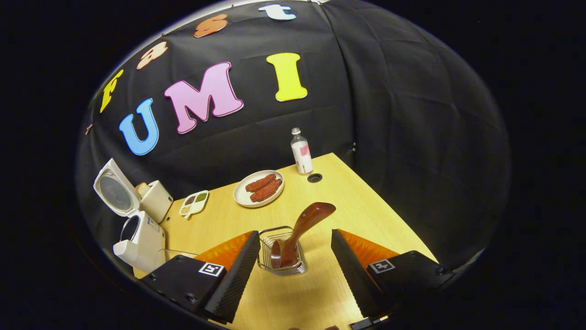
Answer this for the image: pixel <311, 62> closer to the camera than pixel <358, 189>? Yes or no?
No.

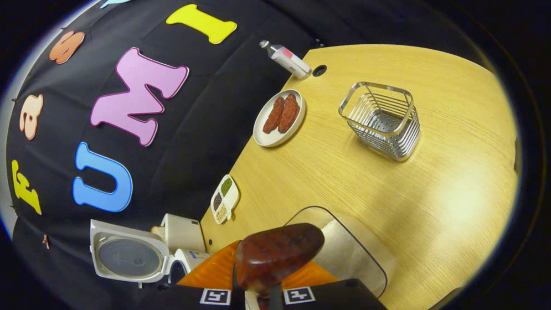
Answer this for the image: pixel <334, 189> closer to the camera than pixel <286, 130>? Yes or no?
Yes.

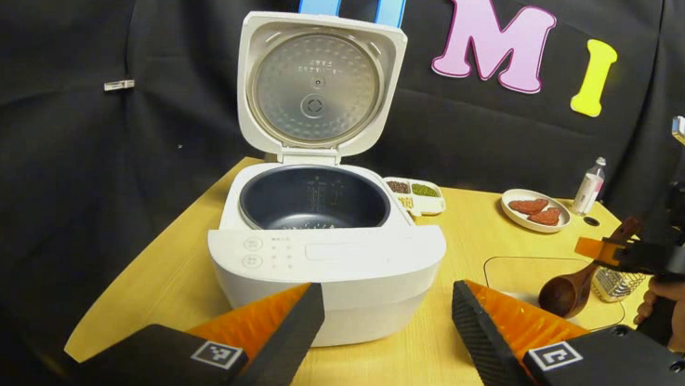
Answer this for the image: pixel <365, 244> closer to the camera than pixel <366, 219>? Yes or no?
Yes.

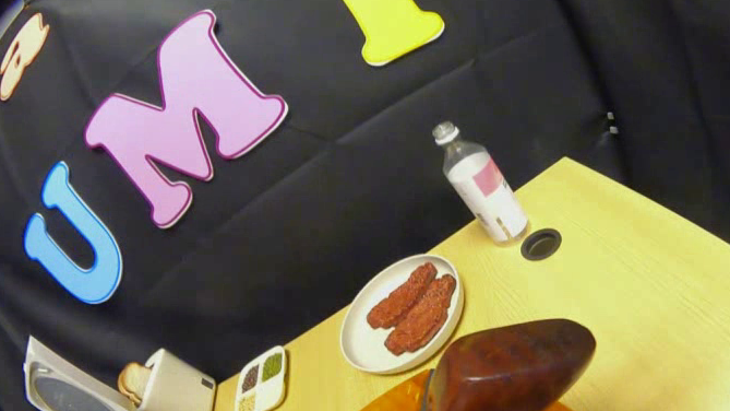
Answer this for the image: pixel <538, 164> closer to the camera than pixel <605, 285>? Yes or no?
No.

